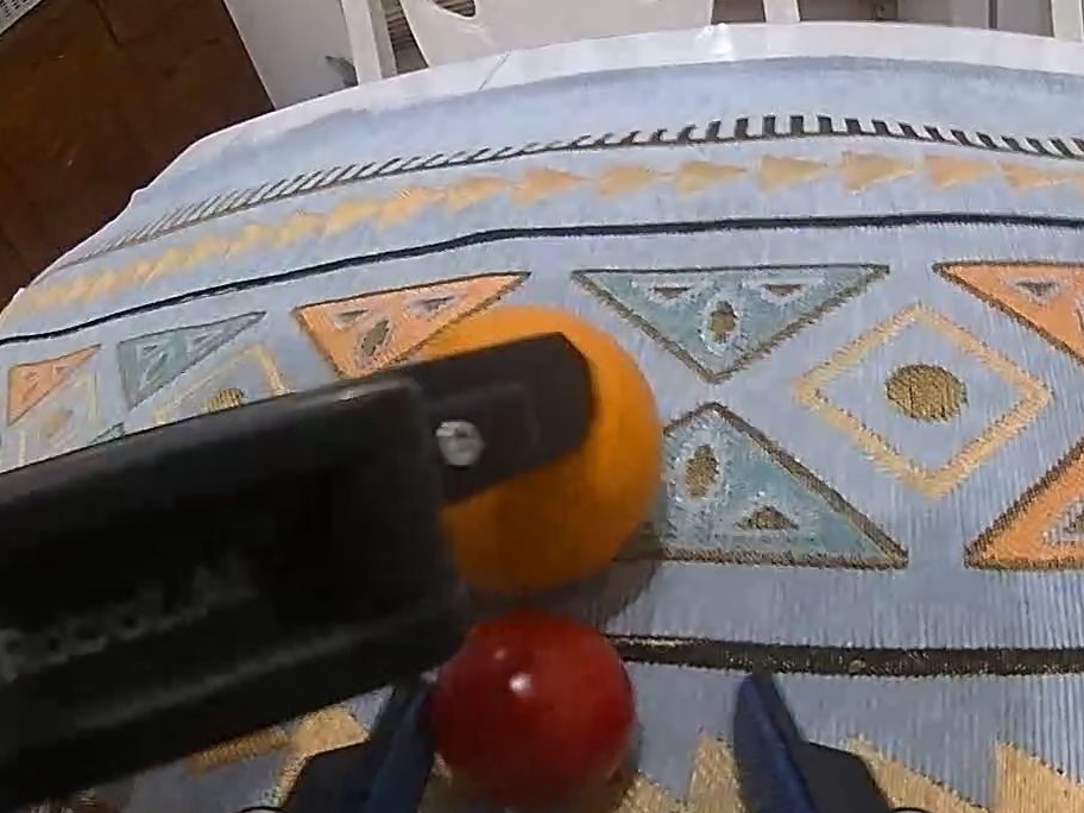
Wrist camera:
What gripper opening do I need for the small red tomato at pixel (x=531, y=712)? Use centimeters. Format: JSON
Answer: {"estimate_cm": 3}
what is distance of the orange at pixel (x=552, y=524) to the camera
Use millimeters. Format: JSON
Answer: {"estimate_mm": 123}
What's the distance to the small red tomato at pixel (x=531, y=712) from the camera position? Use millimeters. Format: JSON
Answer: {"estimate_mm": 106}
